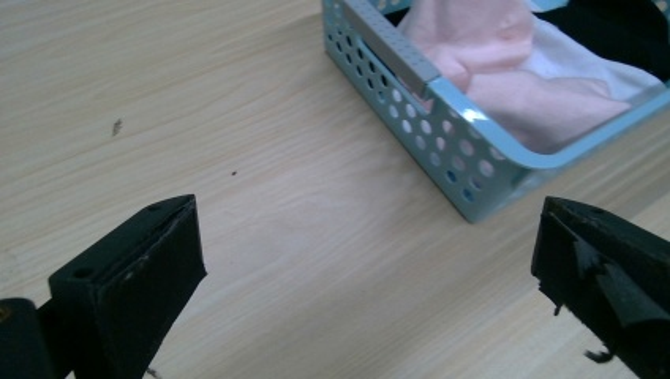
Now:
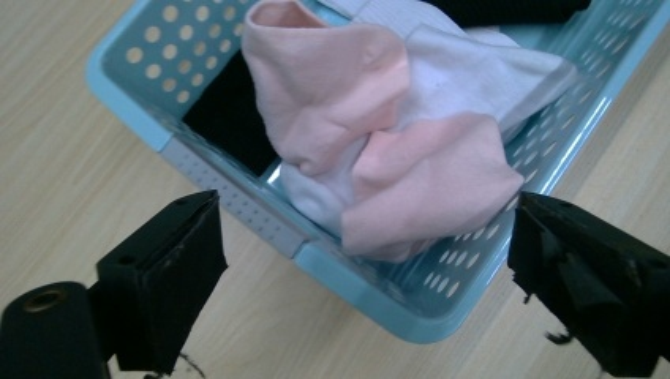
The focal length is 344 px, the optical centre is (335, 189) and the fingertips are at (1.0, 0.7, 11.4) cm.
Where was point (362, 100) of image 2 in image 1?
[488, 53]
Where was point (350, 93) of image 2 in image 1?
[480, 46]
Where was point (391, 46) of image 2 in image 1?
[524, 22]
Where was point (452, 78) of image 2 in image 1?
[560, 71]
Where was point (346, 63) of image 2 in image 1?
[489, 18]
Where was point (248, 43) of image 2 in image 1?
out of view
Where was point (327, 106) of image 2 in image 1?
[459, 47]
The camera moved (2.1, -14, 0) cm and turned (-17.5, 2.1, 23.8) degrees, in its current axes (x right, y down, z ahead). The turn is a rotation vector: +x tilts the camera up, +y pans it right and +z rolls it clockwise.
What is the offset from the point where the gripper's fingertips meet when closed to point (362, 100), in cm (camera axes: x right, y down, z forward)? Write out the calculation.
In image 1: (488, 53)
Lens distortion: small
With the camera's turn undone = (488, 53) rotated by (17.5, -2.1, -23.8) degrees = (400, -148)
Disparity in y = -148 - 100 = -248 px
Pixels from centre = -148 - 189 = -337 px
Depth = (focal length * move down - pixels from centre * move ahead) / disparity = (344 * (-14) - (-337) * 0) / (-248) = (-4816 - 0) / (-248) = -4816 / (-248) = 19.4 cm
Right of the camera = (x - centre x) * depth / focal length = (362 - 335) * 19.4 / 344 = 1.5 cm
Down from the camera = (y - centre y) * depth / focal length = (100 - 189) * 19.4 / 344 = -5.0 cm
Offset = (right, down, depth) - fingertips = (1.5, -5.0, 19.4) - (1.0, 0.7, 11.4) = (0.5, -5.7, 8.0) cm
Between the fingers? no
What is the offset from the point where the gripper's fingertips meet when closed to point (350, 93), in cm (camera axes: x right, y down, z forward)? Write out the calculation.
In image 1: (480, 46)
Lens distortion: small
With the camera's turn undone = (480, 46) rotated by (17.5, -2.1, -23.8) degrees = (388, -154)
Disparity in y = -154 - 93 = -247 px
Pixels from centre = -154 - 189 = -343 px
Depth = (focal length * move down - pixels from centre * move ahead) / disparity = (344 * (-14) - (-343) * 0) / (-247) = (-4816 - 0) / (-247) = -4816 / (-247) = 19.5 cm
Right of the camera = (x - centre x) * depth / focal length = (350 - 335) * 19.5 / 344 = 0.9 cm
Down from the camera = (y - centre y) * depth / focal length = (93 - 189) * 19.5 / 344 = -5.4 cm
Offset = (right, down, depth) - fingertips = (0.9, -5.4, 19.5) - (1.0, 0.7, 11.4) = (-0.1, -6.1, 8.1) cm
Between the fingers? no
